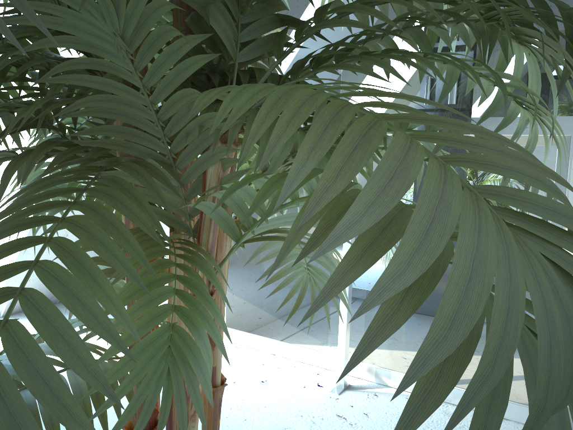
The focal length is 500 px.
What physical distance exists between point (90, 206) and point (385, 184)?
0.29 metres

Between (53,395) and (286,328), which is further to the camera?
(286,328)

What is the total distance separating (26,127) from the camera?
0.54 metres

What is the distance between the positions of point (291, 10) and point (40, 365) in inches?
69.5

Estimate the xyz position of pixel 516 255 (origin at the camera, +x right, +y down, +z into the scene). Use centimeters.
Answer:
(9, 1, 18)

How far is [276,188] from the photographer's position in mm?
308

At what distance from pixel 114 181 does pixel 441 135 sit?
0.31m

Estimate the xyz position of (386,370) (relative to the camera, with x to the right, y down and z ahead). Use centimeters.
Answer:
(35, 54, 173)

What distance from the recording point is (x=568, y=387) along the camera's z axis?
0.57ft

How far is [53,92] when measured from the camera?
1.59 feet

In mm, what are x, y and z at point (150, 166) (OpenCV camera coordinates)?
(-131, -47, 478)

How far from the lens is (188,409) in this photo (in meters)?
0.57

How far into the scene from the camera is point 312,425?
4.77 feet

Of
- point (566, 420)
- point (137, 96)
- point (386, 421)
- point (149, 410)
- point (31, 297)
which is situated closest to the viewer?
point (566, 420)

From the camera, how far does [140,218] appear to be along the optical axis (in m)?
0.40

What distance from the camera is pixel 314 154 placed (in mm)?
226

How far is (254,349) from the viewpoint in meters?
2.03

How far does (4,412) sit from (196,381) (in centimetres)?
15

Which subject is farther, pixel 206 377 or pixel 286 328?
pixel 286 328

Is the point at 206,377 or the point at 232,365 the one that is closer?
the point at 206,377

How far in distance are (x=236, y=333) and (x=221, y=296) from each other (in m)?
1.67

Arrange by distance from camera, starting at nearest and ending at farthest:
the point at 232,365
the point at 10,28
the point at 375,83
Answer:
the point at 10,28 < the point at 375,83 < the point at 232,365

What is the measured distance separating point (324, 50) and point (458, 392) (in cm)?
142
